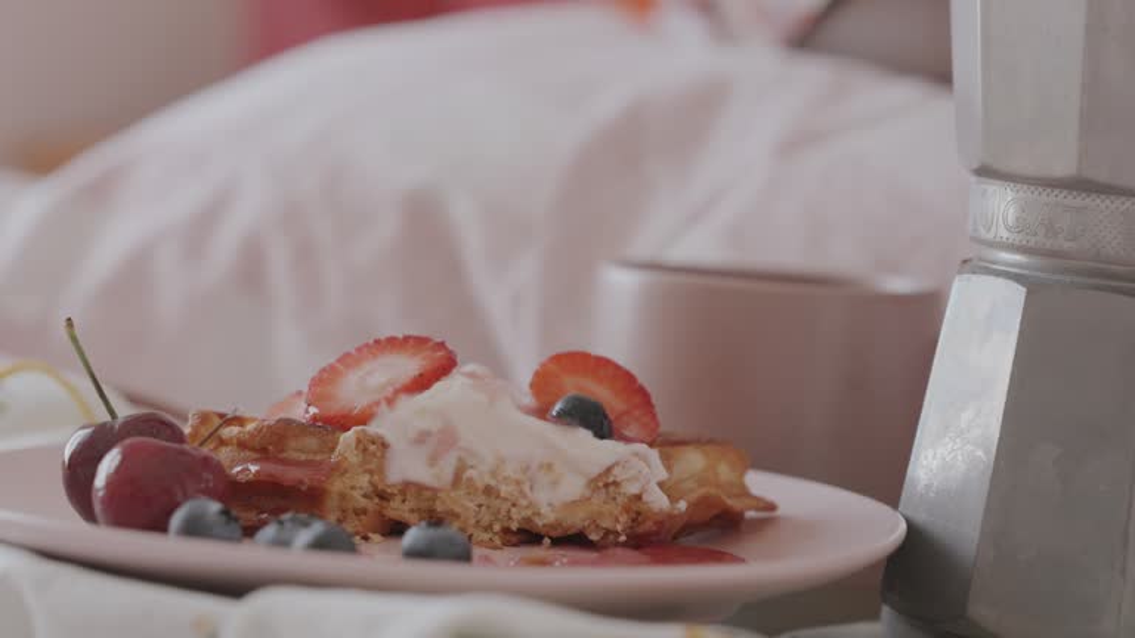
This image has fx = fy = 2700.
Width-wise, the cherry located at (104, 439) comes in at 2.2 cm.
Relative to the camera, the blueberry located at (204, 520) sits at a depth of 51.7 cm.
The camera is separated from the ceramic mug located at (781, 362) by 70.9 cm.
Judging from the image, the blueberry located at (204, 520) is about 1.3 cm long.
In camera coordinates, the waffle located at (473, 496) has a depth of 56.7 cm.
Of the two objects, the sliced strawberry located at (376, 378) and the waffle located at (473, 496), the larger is the waffle.
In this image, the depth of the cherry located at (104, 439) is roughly 56.8 cm.
